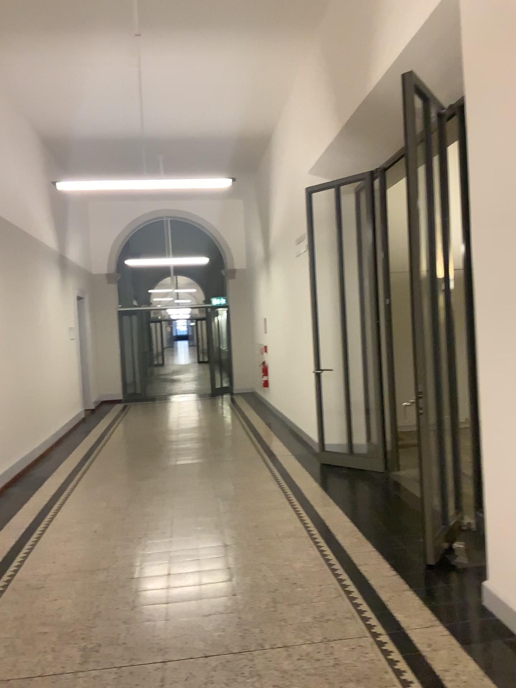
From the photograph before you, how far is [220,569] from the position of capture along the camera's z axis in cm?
367

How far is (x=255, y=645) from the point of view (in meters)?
2.80

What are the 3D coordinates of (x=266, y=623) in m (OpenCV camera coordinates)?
(0.05, 1.50, 2.99)

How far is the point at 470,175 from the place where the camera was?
9.61ft

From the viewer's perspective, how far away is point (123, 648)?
283cm

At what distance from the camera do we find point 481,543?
3.14 metres

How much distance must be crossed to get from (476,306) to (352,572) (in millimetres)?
1792

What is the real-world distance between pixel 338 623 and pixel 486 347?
163cm

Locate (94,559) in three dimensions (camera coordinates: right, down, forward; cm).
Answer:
(-113, 155, 398)

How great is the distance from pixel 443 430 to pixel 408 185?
167cm

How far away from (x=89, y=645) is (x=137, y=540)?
1.41m

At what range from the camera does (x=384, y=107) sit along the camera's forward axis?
4.62m

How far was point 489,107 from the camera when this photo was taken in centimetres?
276

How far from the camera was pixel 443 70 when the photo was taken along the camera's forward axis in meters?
3.87

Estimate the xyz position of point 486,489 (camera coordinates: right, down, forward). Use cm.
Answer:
(122, 81, 303)

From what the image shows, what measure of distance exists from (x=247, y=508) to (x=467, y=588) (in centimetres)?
207

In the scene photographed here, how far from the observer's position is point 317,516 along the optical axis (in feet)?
15.0
